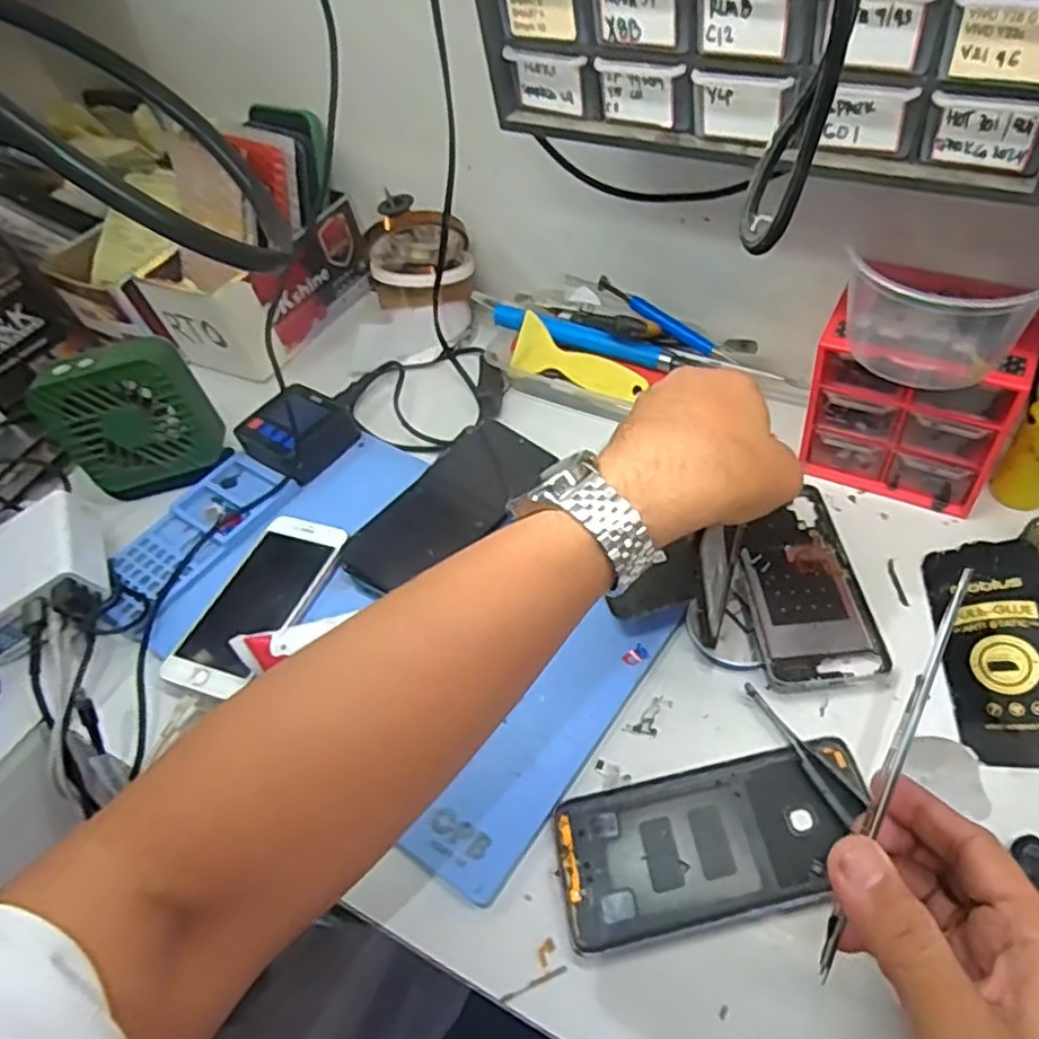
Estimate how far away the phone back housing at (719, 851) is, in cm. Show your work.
Opposite edges: (563, 892), (847, 826)
Actual size: about 15.4 cm
Size in the image = sqrt((847 - 563)^2 + (892 - 826)^2) = 292 px
Focal length: about 710 px
Distance = focal length * actual size / size in the image = 710 * 15.4 / 292 = 37.4 cm
